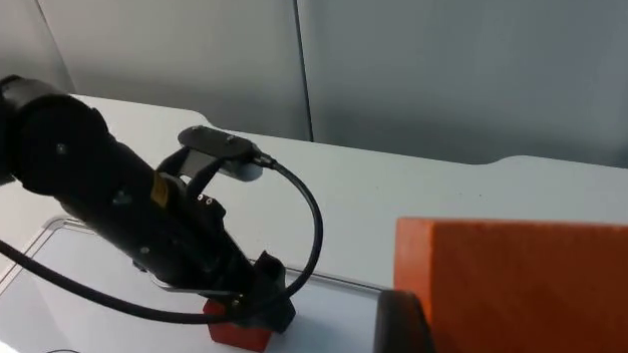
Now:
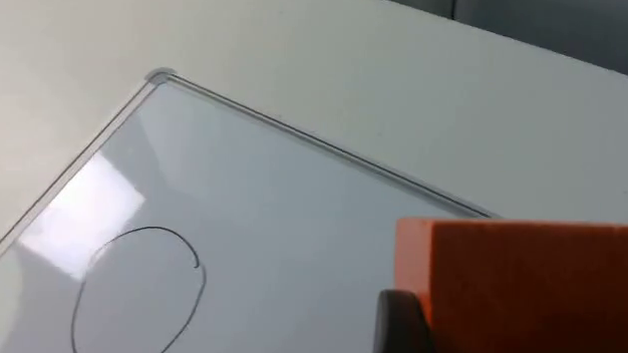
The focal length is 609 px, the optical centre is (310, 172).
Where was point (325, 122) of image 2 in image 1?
hidden
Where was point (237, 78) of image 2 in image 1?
hidden
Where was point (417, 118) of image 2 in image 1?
[287, 221]
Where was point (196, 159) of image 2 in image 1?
[93, 286]
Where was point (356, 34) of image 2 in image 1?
hidden
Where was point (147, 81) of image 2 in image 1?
[45, 229]
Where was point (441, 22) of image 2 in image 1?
[299, 146]
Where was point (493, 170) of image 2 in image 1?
[353, 251]
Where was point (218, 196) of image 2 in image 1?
[116, 312]
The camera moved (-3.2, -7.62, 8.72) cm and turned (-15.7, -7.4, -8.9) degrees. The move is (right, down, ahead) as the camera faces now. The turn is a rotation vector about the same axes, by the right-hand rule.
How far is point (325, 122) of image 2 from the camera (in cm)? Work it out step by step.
Same point in image 1: hidden, so can't triangulate
Estimated depth ≈ 57.3 cm
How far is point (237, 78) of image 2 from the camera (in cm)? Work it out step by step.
Same point in image 1: hidden, so can't triangulate
Estimated depth ≈ 61.3 cm
